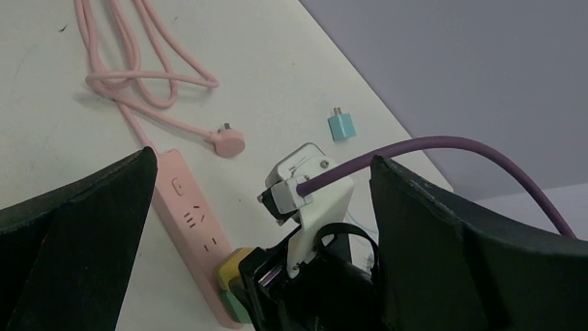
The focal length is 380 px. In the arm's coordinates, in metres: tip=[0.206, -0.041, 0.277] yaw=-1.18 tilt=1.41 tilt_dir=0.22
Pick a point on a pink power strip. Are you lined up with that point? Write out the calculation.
Pink power strip: at (191, 225)
Where the gripper would land if it went straight down: (42, 232)
Offset right in the image ~ 0.129 m
Offset up in the image ~ 0.022 m
Image right, in the arm's axes = (cos(yaw), sin(yaw)) = (cos(-1.18), sin(-1.18)) = (0.381, -0.925)
Image up, in the arm's axes = (-sin(yaw), cos(yaw)) = (0.925, 0.381)
Move = offset right * image right + offset up * image up = 0.129 * (0.381, -0.925) + 0.022 * (0.925, 0.381) = (0.069, -0.111) m
New position = tip + move = (0.206, -0.041) + (0.069, -0.111) = (0.275, -0.152) m
Length of the move = sqrt(0.069**2 + (-0.111)**2) = 0.131 m
Lined up (within 0.02 m)? 0.131 >= 0.02, so no
